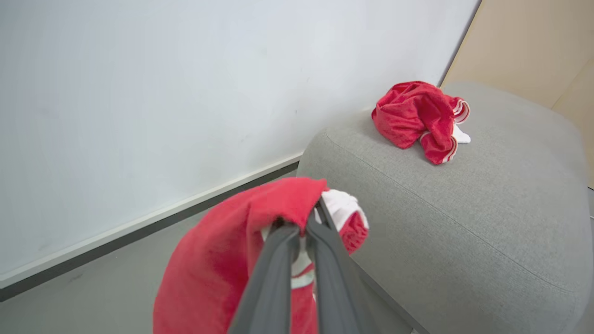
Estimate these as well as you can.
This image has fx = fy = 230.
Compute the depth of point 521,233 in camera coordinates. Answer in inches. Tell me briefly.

The scene depth at point 521,233 is 13.0in.

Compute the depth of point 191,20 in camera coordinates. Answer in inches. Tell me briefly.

The scene depth at point 191,20 is 16.2in.

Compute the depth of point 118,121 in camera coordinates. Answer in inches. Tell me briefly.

The scene depth at point 118,121 is 16.7in.

